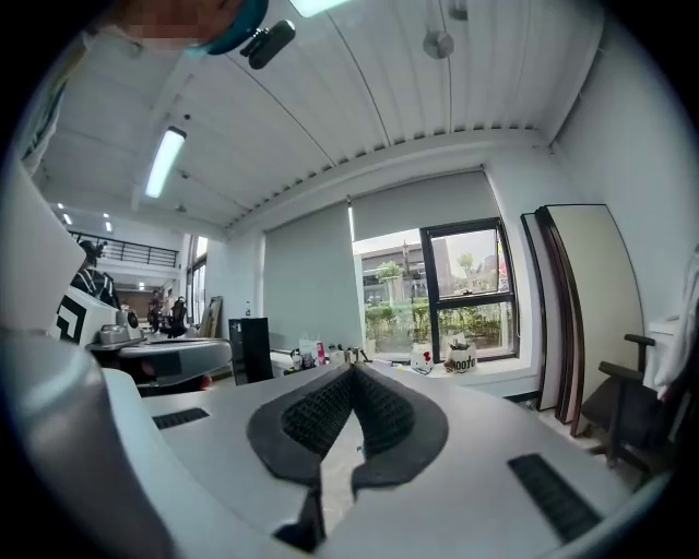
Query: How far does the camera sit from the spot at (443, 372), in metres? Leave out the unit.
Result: 1.461
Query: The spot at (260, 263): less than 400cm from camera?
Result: Yes.
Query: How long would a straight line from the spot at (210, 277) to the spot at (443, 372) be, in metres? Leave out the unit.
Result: 5.154
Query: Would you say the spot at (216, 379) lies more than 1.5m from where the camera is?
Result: Yes.
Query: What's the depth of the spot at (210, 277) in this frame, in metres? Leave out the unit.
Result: 3.449
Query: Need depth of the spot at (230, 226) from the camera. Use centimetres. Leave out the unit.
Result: 300.6
